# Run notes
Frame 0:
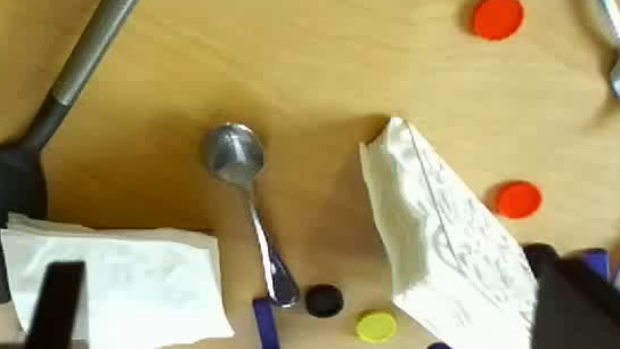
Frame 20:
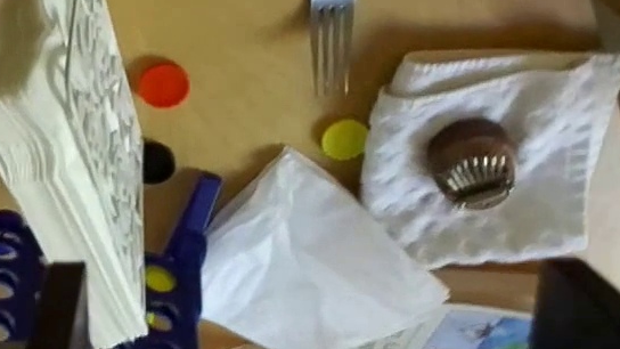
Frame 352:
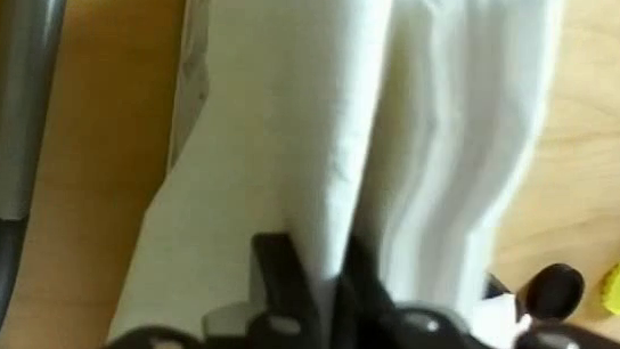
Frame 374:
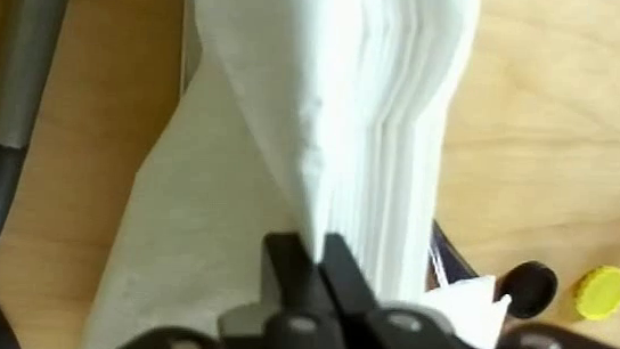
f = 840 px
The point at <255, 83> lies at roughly 0.167 meters from the camera.
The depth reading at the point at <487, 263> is 0.458 meters.
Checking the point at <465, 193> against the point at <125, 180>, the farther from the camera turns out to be the point at <465, 193>.
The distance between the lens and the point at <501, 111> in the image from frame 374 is 0.422 meters.
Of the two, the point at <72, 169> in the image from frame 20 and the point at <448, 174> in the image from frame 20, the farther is the point at <448, 174> in the image from frame 20.
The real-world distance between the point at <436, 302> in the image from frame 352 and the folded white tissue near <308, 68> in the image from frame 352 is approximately 0.052 meters.
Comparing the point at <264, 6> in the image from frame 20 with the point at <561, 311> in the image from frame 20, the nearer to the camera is the point at <561, 311> in the image from frame 20.
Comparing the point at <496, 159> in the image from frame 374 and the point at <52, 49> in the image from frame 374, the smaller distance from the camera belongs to the point at <52, 49> in the image from frame 374.
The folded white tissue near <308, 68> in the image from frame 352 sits 0.170 meters from the camera.
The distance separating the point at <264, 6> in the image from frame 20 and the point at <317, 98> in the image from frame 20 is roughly 0.080 meters.
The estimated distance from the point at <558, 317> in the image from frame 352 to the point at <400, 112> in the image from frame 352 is 0.334 meters.
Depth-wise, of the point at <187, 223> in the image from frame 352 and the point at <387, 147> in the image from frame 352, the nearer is the point at <387, 147> in the image from frame 352.
